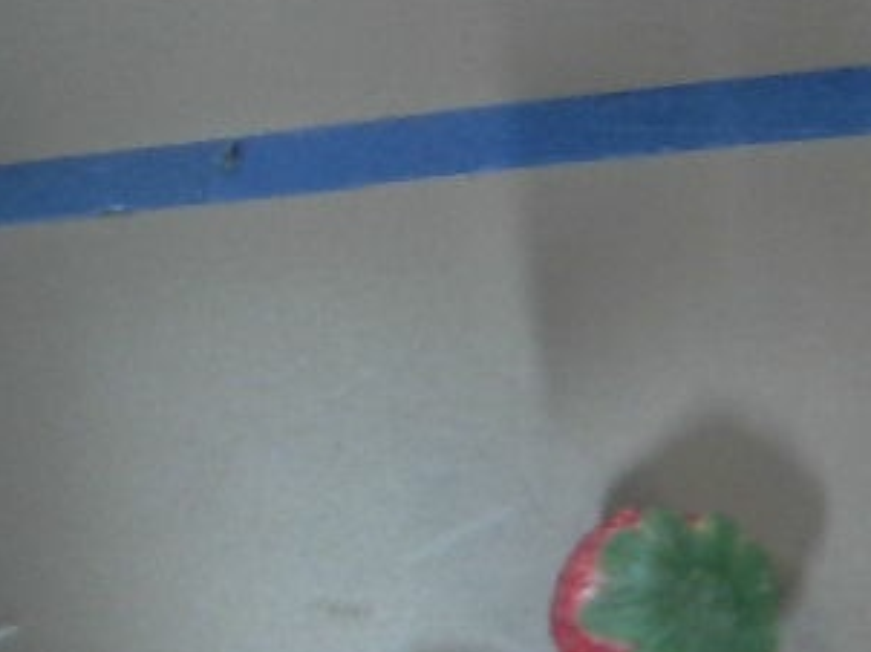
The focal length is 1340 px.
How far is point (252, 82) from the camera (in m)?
0.21
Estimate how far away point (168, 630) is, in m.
0.22
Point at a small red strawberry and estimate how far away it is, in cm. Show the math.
Position in the image: (667, 595)
Edges: (552, 618), (777, 618)
Size in the image = 777 − 552 = 225 px
Real size ≈ 3.1 cm
Depth = focal length × real size / size in the image = 1340 × 3.1 / 225 = 18.5 cm
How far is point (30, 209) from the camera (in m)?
0.22
